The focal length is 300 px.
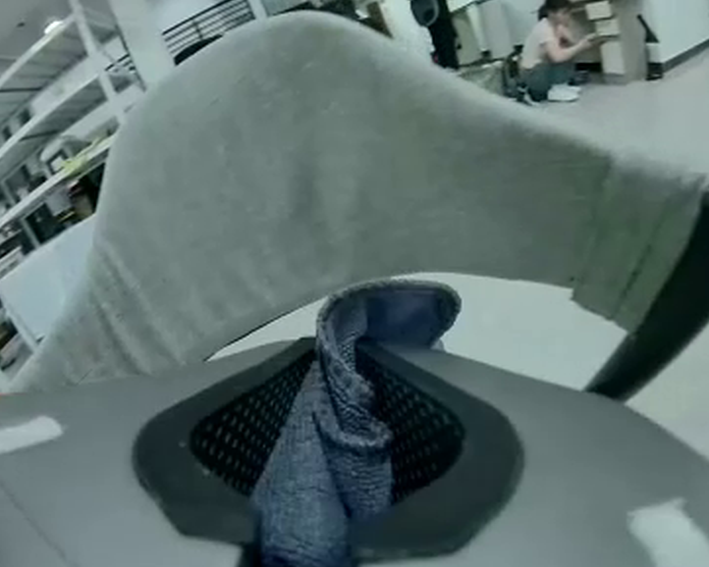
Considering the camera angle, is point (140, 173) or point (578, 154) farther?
point (140, 173)

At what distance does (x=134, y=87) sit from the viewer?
1599 mm

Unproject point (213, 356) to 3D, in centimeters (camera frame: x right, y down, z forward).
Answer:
(-14.2, 8.0, 29.6)

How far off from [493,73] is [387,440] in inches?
116.78

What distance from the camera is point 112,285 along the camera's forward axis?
0.765ft

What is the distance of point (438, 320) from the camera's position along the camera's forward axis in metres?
0.108

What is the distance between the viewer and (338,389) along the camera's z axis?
10.3 cm

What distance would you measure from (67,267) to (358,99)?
153.7cm

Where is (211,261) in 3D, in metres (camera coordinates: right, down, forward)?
(-0.136, -0.016, 0.268)

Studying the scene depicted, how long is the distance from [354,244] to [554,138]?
176 mm

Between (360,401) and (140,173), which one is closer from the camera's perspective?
(360,401)

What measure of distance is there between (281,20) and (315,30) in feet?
0.117

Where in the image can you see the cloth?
[325,487]

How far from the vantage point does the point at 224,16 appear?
493.8cm

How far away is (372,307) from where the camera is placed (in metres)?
0.107

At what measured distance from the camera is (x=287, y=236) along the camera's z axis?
266mm

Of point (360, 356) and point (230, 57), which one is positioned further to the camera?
point (230, 57)

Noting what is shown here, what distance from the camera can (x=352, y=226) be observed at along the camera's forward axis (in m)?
0.254
